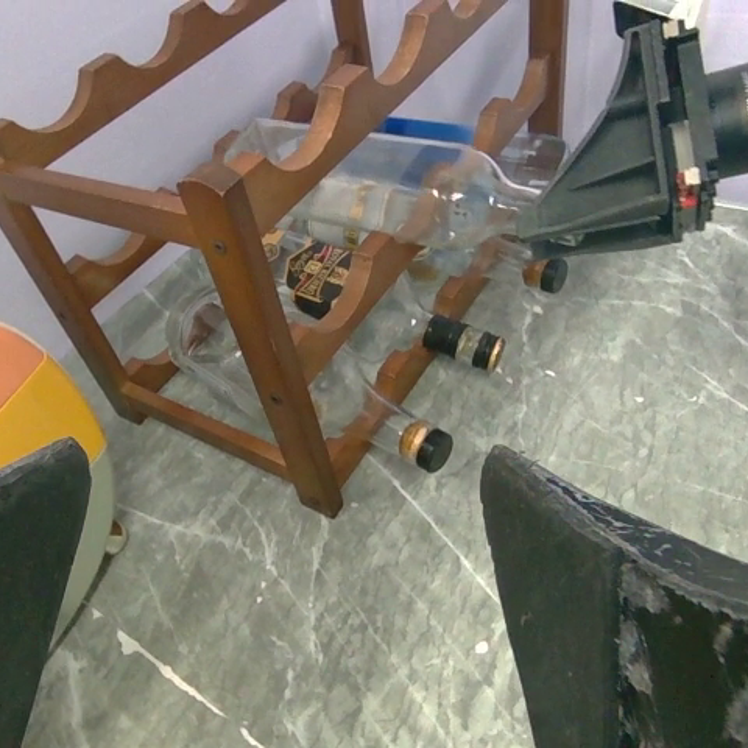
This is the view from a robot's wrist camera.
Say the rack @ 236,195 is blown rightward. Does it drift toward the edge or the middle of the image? The middle.
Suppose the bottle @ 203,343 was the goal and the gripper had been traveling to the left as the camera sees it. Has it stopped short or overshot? Stopped short.
